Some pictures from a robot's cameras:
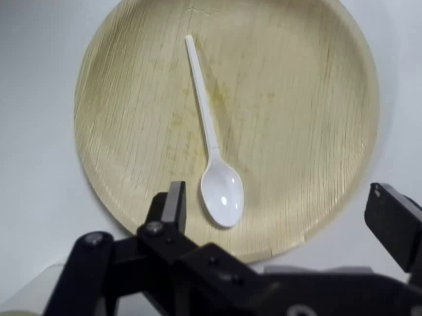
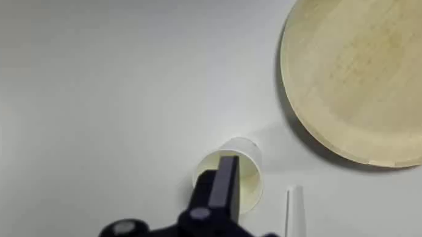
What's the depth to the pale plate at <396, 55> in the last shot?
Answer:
46.2 cm
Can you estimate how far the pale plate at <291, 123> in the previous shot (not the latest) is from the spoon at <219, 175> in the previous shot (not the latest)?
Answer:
7.9 cm
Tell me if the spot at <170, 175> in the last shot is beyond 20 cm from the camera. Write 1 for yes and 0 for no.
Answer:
1
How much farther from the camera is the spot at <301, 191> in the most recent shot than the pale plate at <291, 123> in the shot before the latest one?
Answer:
23.1 cm
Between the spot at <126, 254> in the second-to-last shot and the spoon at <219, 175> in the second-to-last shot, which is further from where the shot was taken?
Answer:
the spoon at <219, 175> in the second-to-last shot
